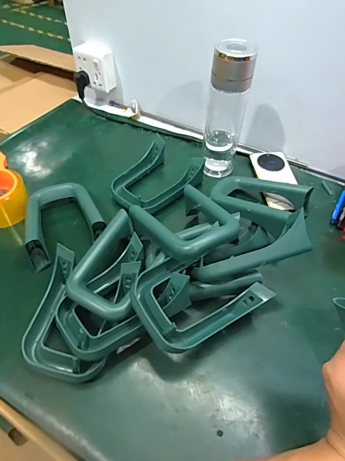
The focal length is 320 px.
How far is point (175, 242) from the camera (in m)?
0.470
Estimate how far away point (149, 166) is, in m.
0.597
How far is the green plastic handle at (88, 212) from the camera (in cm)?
55.0
